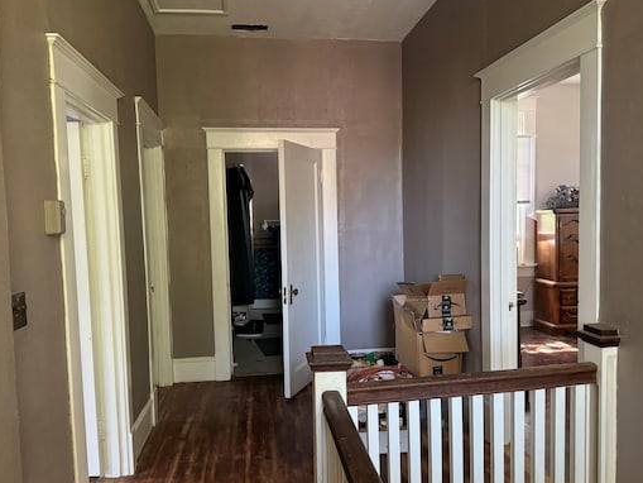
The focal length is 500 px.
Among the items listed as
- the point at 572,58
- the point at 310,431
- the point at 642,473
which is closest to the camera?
the point at 642,473

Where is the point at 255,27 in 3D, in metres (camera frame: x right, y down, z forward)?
(-0.53, -1.72, 4.08)

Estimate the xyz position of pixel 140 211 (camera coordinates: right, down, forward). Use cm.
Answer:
(-122, -20, 341)

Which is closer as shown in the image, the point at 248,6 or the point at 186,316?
the point at 248,6

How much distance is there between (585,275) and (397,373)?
1487mm

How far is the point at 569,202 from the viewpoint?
225 inches

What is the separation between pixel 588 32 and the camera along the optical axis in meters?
2.05

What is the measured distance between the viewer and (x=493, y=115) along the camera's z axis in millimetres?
2905

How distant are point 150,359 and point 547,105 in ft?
17.3

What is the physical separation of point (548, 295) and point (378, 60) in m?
3.23

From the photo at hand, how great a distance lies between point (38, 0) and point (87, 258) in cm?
128

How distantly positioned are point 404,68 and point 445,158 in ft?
4.19

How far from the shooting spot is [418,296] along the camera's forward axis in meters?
3.29

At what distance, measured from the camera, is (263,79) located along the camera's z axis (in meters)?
4.39

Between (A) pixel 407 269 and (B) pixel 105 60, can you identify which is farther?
(A) pixel 407 269

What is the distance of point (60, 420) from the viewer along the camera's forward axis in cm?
193

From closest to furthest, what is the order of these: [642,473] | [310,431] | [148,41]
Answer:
[642,473] < [310,431] < [148,41]

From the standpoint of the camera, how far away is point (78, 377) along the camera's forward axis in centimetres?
212

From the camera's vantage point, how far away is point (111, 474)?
110 inches

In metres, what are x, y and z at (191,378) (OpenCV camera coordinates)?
(-1.14, 1.20, 4.39)

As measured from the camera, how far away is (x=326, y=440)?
170cm

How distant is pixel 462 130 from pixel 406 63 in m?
1.41

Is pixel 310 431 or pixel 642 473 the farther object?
pixel 310 431
